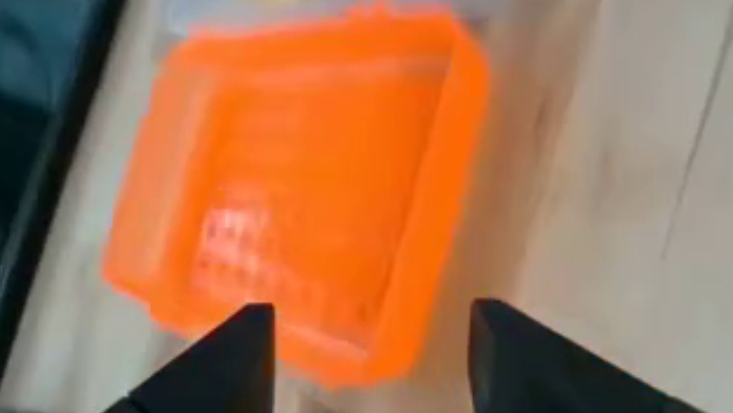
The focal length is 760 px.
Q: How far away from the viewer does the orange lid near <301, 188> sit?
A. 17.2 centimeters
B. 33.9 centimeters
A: B.
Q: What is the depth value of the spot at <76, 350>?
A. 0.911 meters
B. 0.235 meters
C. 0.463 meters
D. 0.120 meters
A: C.
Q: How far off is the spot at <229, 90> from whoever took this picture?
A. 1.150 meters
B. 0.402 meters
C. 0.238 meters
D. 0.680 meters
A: B.
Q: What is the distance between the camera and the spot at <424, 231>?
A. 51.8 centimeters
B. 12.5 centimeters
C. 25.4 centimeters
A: C.
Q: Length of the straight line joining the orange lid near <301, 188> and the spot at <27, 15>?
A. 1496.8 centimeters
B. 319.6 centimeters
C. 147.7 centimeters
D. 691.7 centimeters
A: B.
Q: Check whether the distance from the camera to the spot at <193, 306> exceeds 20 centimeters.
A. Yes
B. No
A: A.
